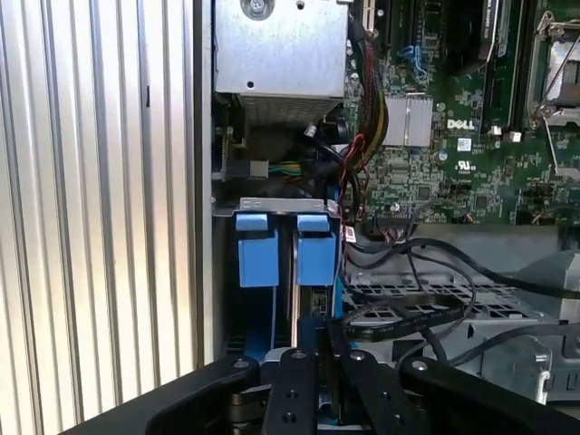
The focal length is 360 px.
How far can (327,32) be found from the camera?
168 mm

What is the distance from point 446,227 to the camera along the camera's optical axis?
35.2 centimetres

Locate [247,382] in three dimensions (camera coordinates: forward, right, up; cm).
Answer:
(10.0, -1.2, -4.5)

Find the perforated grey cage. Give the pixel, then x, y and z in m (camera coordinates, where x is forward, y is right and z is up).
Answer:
(500, 310), at (0.290, 0.172, -0.072)

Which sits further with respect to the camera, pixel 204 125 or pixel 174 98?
pixel 174 98

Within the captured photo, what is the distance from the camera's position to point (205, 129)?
0.542 feet

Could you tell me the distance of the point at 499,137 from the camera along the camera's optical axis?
32.2cm

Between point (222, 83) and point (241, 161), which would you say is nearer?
point (222, 83)

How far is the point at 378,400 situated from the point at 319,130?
25.5cm

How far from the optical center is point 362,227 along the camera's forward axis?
0.34m

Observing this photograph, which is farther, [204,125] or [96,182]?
[96,182]

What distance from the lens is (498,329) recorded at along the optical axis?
0.880ft

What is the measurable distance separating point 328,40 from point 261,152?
0.15 m

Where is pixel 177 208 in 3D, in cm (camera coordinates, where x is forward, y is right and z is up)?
(33.8, -10.6, 1.3)

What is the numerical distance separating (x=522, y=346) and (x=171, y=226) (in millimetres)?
296

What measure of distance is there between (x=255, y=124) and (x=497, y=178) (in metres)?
0.23

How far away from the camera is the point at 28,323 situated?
1.107 ft

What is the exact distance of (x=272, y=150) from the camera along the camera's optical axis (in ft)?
1.03
